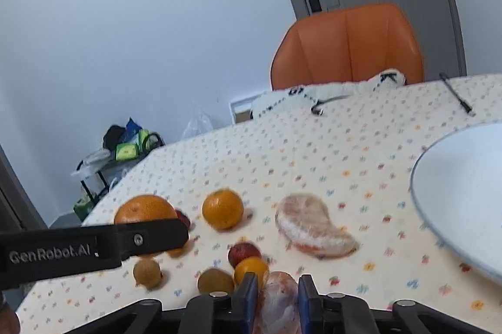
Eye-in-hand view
If the white bowl at (488, 160) were picked up and set down at the brownish round fruit at (215, 280), which way would it have moved across the image: left or right? -> Left.
Which way along the image's horizontal axis does the medium orange at (223, 208) need to go to meet the white bowl at (488, 160)? Reply with left or right. -> Right.
Can you tell me if the medium orange at (223, 208) is narrow enough for a gripper that opens to 20 mm? Return a boolean. -> False
If the robot picked up the white bowl at (488, 160), which horizontal direction would it need to carry it to reach the peeled pomelo segment at (277, 314)? -> Left.
When the peeled pomelo segment at (277, 314) is moved to the white bowl at (488, 160), is the motion up or down in the image? -> Up.
With the peeled pomelo segment at (277, 314) as the destination, does the medium orange at (223, 208) travel closer to the camera or farther from the camera? -> Closer.
Would getting the peeled pomelo segment at (277, 314) to the brownish round fruit at (215, 280) involve moving it closer to the camera or farther from the camera? -> Farther.
